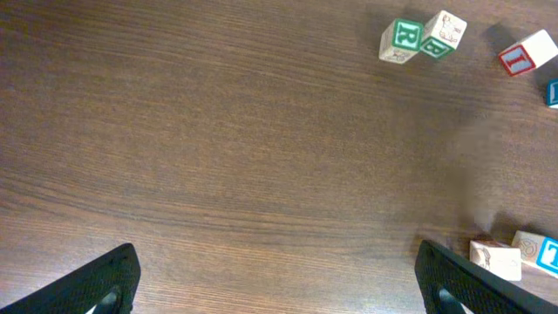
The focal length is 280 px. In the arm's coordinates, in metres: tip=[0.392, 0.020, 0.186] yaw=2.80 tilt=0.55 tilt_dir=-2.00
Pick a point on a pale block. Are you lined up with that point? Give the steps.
Pale block: pixel (493, 255)
Spot straight below the gripper: (267, 208)
Gap right in the picture ≈ 0.218 m
Gap up in the picture ≈ -0.042 m
Picture right, in the arm's axes = (cos(yaw), sin(yaw)) = (cos(2.80), sin(2.80)) = (-0.942, 0.335)
Picture up, in the arm's axes = (-sin(yaw), cos(yaw)) = (-0.335, -0.942)
Move = gap right × picture right + gap up × picture up = 0.218 × (-0.942, 0.335) + (-0.042) × (-0.335, -0.942) = (-0.191, 0.113) m
Goal = tip + move = (0.392, 0.020) + (-0.191, 0.113) = (0.201, 0.133) m
Distance to move = √((-0.191)² + 0.113²) = 0.222 m
Lined up (within 0.02 m)? 0.222 ≥ 0.02, so no
